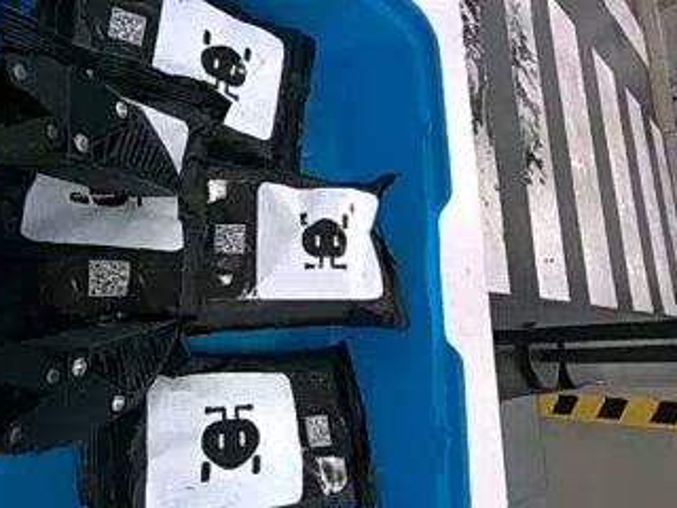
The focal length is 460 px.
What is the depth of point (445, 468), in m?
0.227
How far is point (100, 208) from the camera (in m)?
0.175
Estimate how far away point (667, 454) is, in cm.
172.5
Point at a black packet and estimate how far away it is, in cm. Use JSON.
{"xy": [290, 261], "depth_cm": 21.6}
